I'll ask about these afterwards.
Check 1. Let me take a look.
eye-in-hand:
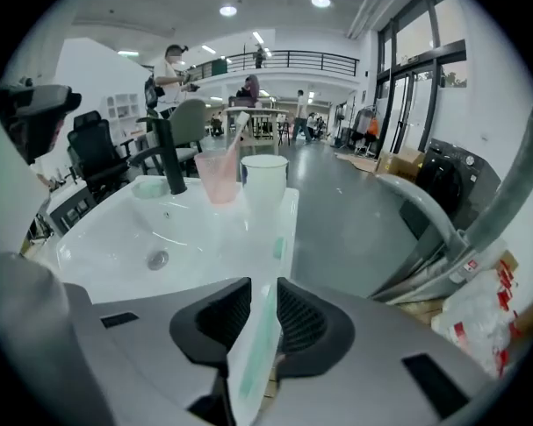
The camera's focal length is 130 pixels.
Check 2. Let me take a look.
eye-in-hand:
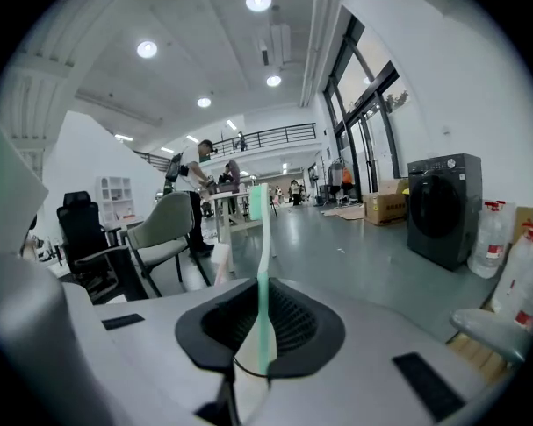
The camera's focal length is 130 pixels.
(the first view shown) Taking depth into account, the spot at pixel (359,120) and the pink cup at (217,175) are 497 centimeters apart.
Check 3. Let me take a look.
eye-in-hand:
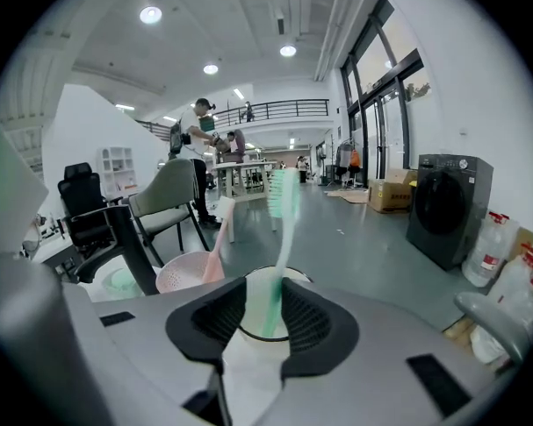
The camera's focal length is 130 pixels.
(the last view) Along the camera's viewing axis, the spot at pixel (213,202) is 330 centimeters out.
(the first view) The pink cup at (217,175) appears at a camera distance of 24 centimeters.
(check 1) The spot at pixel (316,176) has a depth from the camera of 177 centimeters.
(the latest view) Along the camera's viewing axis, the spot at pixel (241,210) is 241 centimeters out.
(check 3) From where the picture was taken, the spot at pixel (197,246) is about 130 centimeters away.
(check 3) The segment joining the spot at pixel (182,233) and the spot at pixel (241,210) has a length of 109 centimeters.
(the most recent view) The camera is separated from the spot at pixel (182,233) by 163 centimeters.
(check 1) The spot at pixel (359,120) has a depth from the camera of 312 centimeters.
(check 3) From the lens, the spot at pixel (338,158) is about 404 centimeters away.
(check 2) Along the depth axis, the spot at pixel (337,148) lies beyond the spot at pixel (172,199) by 375 centimeters.
